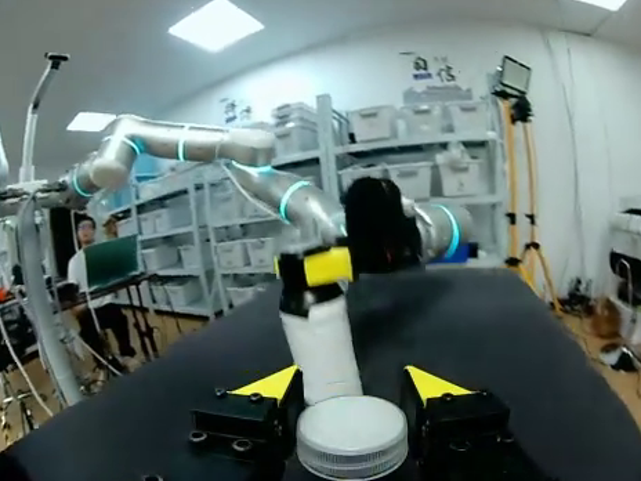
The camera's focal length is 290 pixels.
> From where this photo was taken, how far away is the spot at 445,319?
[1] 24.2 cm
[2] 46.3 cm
[2] 46.3 cm
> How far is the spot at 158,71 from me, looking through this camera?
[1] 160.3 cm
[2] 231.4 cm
[2] 231.4 cm
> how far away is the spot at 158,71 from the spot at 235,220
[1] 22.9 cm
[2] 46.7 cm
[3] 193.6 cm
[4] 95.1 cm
[3] 193.6 cm
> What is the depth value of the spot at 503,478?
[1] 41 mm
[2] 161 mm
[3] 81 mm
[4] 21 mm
[1] 41 mm
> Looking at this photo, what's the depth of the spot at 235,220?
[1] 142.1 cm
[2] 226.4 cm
[2] 226.4 cm
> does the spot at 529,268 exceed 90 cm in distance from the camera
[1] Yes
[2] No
[1] Yes
